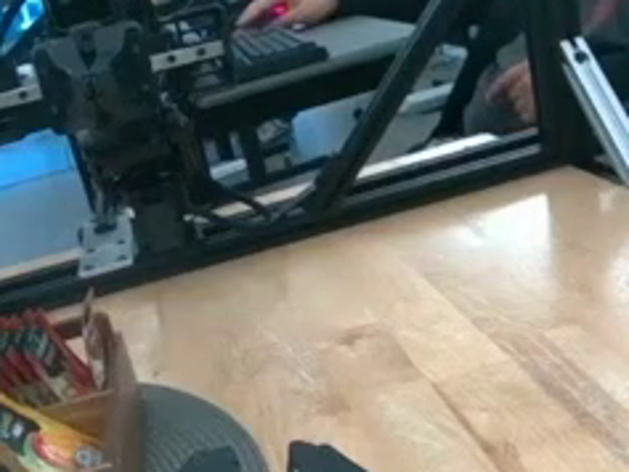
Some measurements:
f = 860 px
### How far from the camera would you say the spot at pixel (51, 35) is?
60 cm.

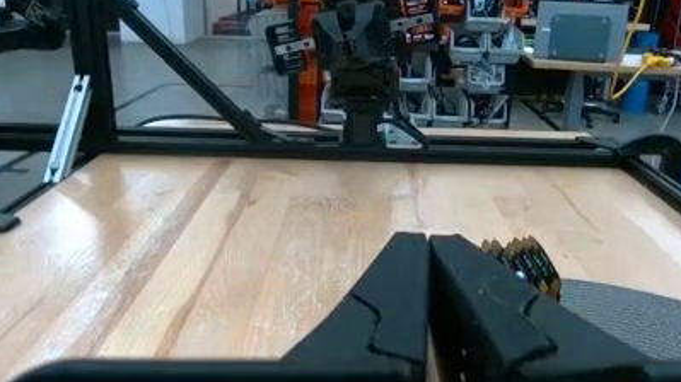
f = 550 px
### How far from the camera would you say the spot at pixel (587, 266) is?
50 cm.

